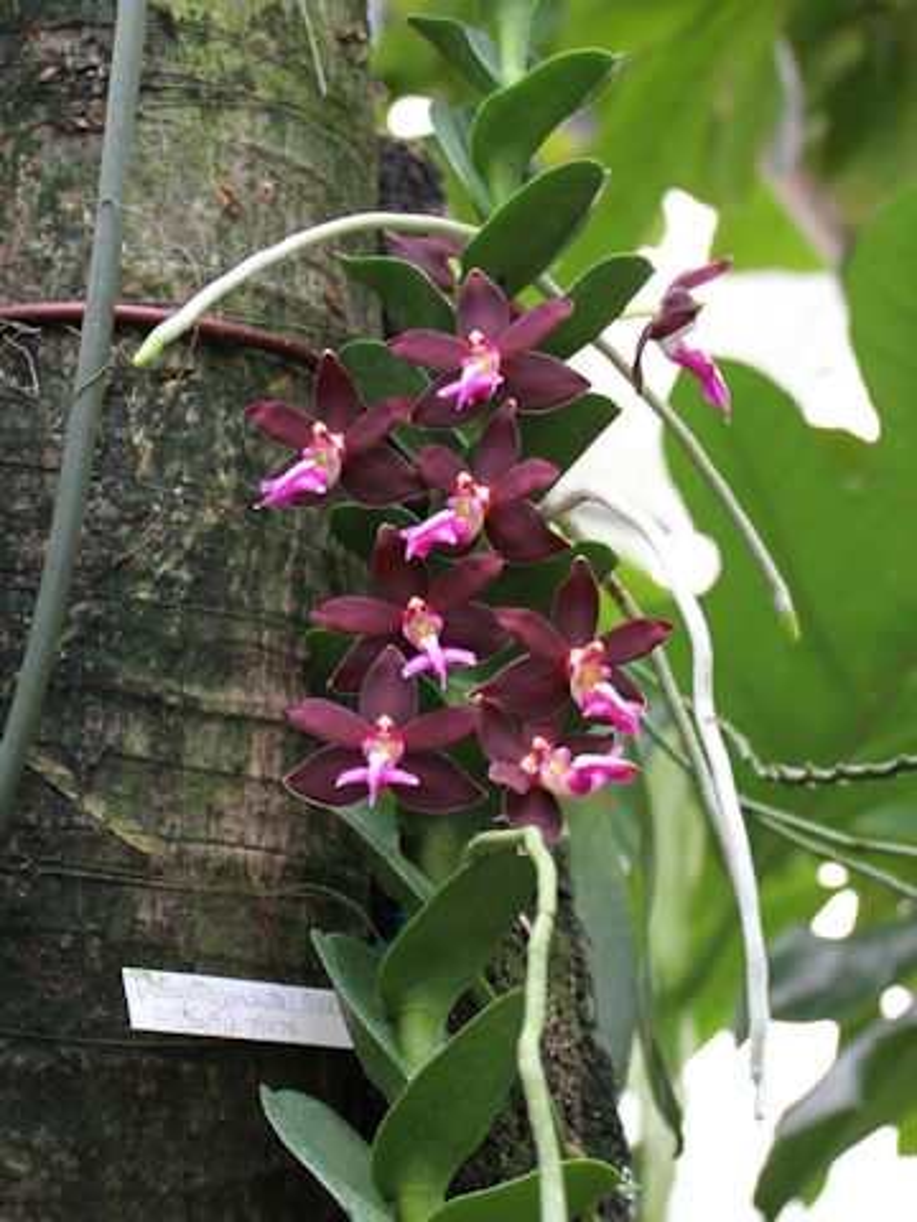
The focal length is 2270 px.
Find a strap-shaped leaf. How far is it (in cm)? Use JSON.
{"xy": [449, 1106], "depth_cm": 61.7}
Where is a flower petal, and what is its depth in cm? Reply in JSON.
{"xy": [576, 604], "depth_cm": 63.8}
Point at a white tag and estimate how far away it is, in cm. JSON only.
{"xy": [233, 1009], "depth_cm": 67.4}
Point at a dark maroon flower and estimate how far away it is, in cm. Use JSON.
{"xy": [490, 357], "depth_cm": 66.3}
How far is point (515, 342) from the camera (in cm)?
66.3
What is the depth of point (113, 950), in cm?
66.4
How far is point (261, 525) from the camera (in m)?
0.73
